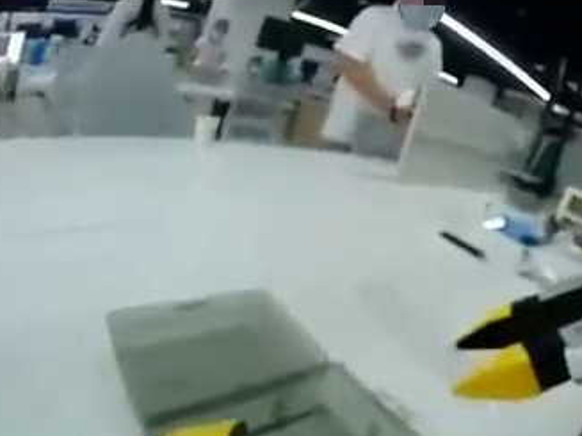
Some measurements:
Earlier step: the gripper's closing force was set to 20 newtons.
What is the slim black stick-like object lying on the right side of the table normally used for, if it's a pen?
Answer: A pen is normally used for writing or drawing.
Give the depth of the dark pen near (465,244) relative to the camera. Roughly is fine.
Answer: approximately 0.7 m
How far apart, point to point, are the dark pen near (465,244) and point (212,365)? Roughly is fine.
Answer: approximately 0.6 m
Say which is nearer to the lens: point (504,43) or point (515,417).
Answer: point (515,417)
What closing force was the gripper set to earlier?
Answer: 20 newtons
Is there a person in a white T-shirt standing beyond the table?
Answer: Yes, someone in a white T-shirt is standing on the far side of the table.
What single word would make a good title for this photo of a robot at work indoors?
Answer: Workspace
